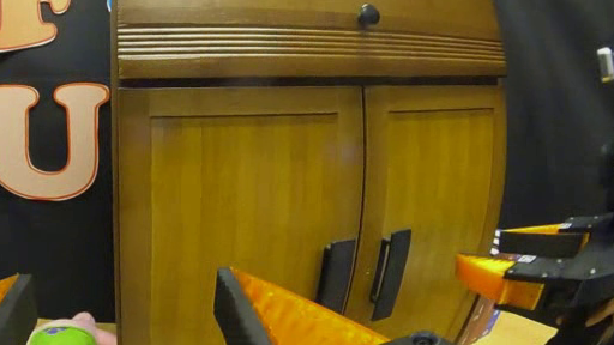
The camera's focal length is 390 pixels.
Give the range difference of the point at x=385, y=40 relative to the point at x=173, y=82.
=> 81 millimeters.
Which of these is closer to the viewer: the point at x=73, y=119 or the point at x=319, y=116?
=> The point at x=319, y=116.
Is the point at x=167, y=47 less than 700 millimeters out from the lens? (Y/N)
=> Y.
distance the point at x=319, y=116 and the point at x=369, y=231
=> 158 millimeters.
